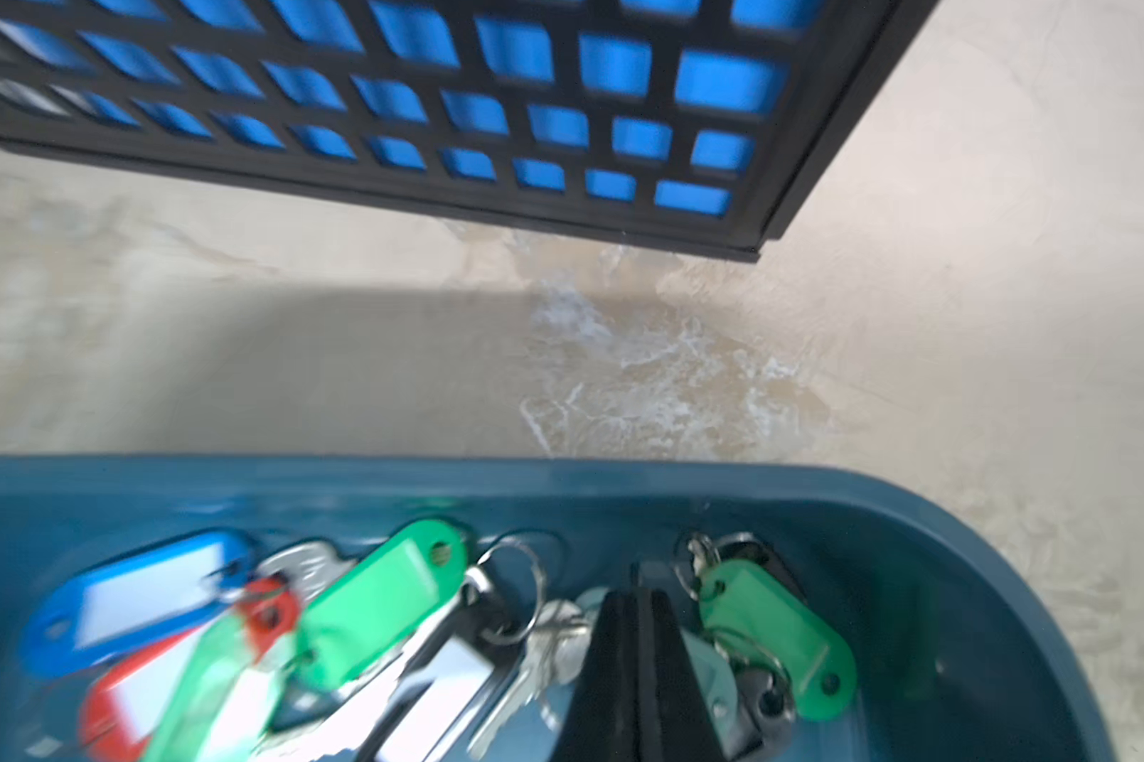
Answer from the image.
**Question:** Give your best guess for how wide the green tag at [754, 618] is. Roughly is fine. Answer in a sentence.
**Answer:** From the image, the width of the green tag at [754, 618] is estimated at 20 millimeters.

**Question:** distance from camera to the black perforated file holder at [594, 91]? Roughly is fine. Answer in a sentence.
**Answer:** The picture puts the black perforated file holder at [594, 91] at a depth of 109 millimeters.

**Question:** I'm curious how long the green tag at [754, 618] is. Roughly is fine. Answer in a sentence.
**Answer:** Tip to tip, the green tag at [754, 618] measures about 52 millimeters.

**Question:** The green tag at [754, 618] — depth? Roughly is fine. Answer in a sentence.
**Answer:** From the look of it, the green tag at [754, 618] is 133 millimeters from the camera.

